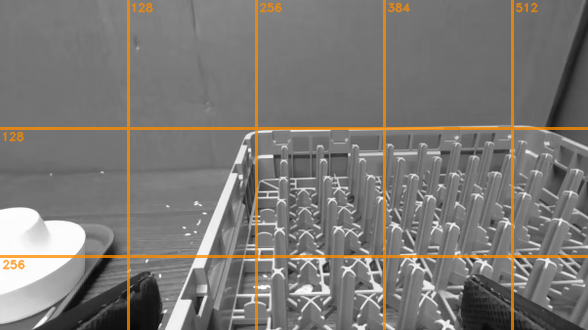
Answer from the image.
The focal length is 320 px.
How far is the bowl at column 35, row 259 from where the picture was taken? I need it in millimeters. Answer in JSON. {"answer_mm": 295}
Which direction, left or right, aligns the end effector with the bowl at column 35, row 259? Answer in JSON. {"answer": "left"}
